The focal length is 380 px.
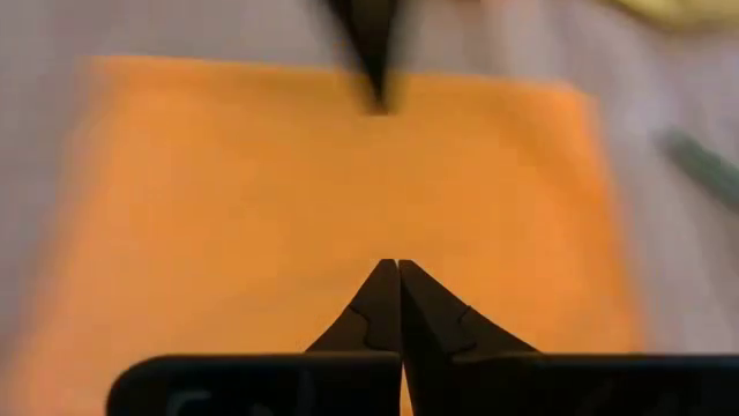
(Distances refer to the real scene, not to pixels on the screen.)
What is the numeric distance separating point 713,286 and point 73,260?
353mm

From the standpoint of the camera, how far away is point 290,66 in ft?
0.80

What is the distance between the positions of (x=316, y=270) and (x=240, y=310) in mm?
42

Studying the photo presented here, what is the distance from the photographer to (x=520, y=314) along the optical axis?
0.20m

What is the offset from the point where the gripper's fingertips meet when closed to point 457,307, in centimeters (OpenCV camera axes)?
(0.8, 0.1, -3.4)

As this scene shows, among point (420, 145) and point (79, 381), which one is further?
point (420, 145)

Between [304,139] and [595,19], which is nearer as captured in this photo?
[304,139]

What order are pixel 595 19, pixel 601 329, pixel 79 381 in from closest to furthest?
pixel 79 381, pixel 601 329, pixel 595 19

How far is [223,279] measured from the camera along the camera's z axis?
0.19 meters

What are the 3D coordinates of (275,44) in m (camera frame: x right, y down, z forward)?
(-0.061, -0.110, 0.249)

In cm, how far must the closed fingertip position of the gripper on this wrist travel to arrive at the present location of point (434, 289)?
2.5

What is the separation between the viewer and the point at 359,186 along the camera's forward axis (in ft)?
0.71

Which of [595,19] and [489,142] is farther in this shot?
[595,19]

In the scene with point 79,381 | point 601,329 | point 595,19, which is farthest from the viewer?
point 595,19

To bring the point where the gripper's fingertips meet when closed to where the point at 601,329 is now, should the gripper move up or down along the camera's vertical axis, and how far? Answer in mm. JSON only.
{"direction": "down", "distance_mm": 47}

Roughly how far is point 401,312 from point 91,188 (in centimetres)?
20.1

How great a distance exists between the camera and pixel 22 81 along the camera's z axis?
21.9cm

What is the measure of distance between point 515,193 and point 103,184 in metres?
0.23

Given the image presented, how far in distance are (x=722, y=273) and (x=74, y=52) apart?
416 millimetres

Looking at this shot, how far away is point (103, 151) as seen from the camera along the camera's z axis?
208 millimetres

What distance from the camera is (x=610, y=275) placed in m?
0.21

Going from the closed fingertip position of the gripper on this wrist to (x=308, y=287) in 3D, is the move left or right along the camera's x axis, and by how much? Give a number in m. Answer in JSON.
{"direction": "left", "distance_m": 0.040}

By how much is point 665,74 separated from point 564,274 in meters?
0.19

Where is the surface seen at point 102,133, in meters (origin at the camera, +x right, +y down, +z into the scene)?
(-0.151, -0.044, 0.212)

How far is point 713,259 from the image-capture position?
0.23 metres

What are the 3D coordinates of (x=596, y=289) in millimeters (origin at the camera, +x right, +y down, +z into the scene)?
(130, 45, 211)

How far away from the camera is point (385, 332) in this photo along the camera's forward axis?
6.5 cm
